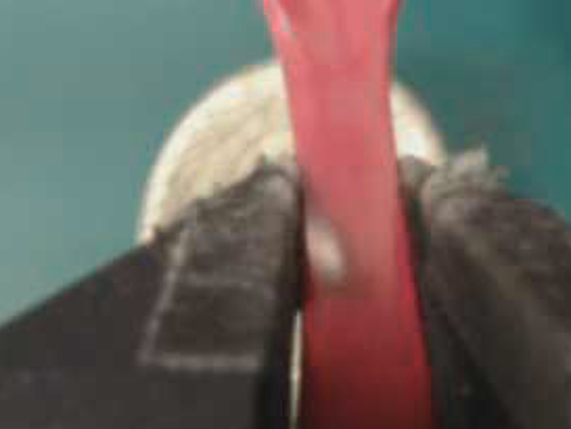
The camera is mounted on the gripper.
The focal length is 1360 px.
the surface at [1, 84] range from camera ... 13.2 in
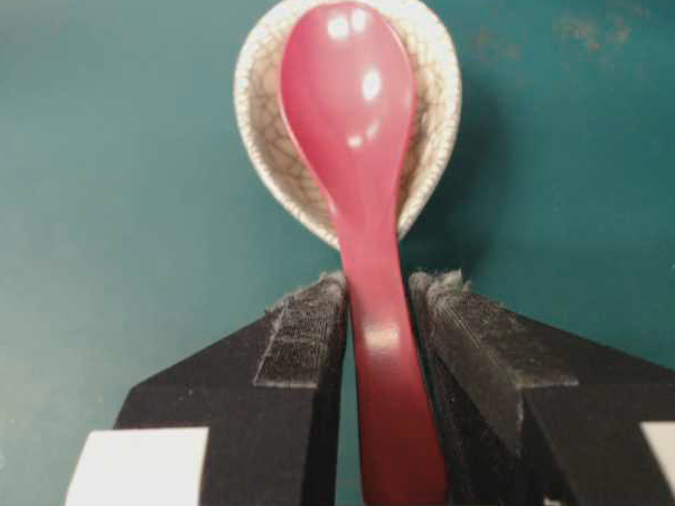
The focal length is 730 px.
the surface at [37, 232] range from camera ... 9.1 in
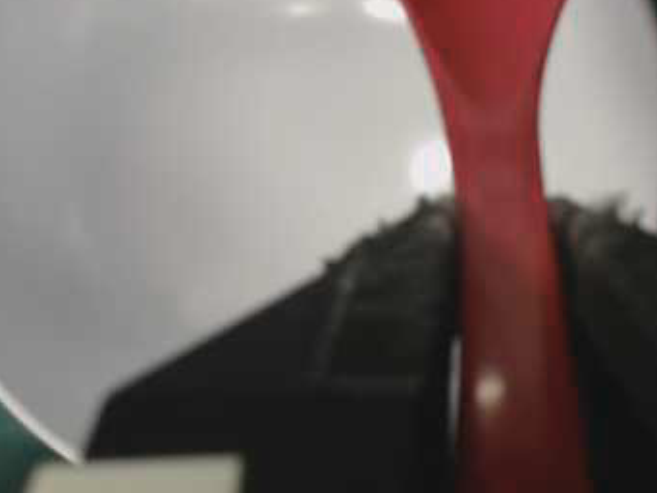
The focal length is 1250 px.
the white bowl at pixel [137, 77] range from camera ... 11.9 in
